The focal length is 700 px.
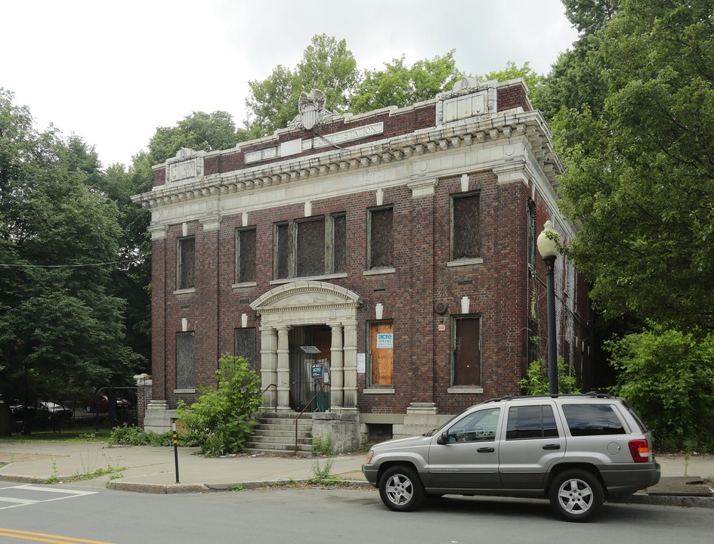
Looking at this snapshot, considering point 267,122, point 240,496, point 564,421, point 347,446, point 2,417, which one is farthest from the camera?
point 267,122

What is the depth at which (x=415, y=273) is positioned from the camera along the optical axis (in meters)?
20.2

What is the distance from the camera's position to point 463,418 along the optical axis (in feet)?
34.9

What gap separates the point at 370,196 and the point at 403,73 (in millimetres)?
19666

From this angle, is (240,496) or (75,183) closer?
(240,496)

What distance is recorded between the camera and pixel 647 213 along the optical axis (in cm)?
1262

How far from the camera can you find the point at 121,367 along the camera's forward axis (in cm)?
3228

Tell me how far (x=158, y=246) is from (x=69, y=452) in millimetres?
8201

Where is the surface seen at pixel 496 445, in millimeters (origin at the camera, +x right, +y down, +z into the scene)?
(2045, 2537, 10203)

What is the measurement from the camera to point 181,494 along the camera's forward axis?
44.0 ft

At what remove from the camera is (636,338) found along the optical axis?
20.0 meters

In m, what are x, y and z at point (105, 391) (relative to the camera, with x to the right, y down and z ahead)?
(-14.37, 6.84, 39.84)

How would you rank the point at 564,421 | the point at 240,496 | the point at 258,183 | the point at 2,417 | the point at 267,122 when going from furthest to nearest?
the point at 267,122 > the point at 2,417 > the point at 258,183 > the point at 240,496 > the point at 564,421

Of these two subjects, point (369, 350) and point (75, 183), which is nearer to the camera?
point (369, 350)

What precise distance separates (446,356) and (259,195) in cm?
879

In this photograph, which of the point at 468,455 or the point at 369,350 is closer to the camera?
the point at 468,455

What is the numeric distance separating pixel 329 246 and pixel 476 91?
6.55 m

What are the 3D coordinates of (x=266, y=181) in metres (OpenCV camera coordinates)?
(-3.05, -3.04, 23.47)

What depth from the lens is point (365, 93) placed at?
4056cm

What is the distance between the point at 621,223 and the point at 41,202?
79.6ft

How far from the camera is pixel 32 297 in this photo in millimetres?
27578

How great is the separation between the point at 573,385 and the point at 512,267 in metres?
5.21

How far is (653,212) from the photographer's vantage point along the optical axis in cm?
1249
